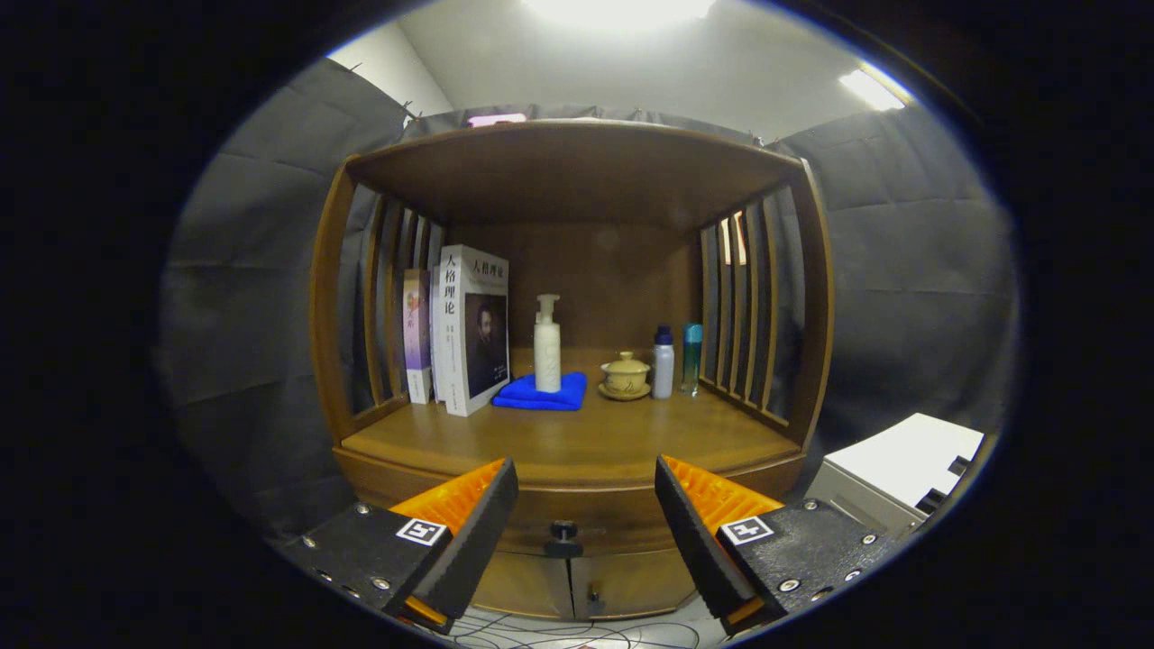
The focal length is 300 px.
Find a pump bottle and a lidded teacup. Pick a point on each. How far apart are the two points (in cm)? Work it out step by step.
Pump bottle: at (546, 342), depth ~ 46.0 cm
Lidded teacup: at (624, 374), depth ~ 45.0 cm
Difference across the image ~ 13.3 cm
Depth difference = 46.0 - 45.0 = 1.0 cm
Distance = sqrt(difference across the image**2 + depth difference**2) = sqrt(13.3**2 + 1.0**2) = 13.3 cm
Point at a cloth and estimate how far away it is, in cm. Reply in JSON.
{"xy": [535, 399], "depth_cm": 42.7}
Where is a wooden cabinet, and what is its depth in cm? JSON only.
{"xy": [577, 451], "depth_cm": 29.6}
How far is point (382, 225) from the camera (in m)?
0.307
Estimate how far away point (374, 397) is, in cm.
32.1
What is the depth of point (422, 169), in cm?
25.7
